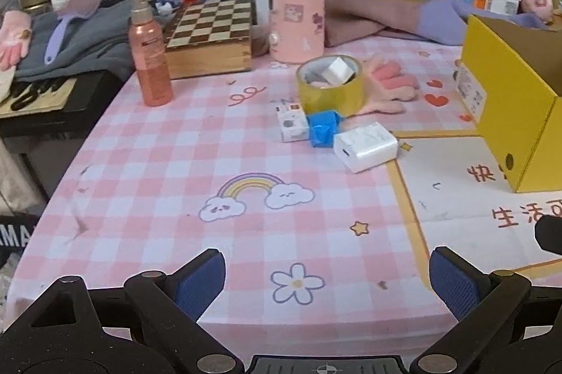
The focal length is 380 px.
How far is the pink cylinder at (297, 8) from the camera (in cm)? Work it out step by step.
True size ~ 7.7 cm
Endpoints: (271, 8), (325, 8)
Size in pixels = 325 - 271 = 54 px
Depth = focal length * true size / size in pixels = 380 * 7.7 / 54 = 54.2 cm
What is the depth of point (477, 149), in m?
0.41
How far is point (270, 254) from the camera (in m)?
0.29
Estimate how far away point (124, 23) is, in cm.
51.7
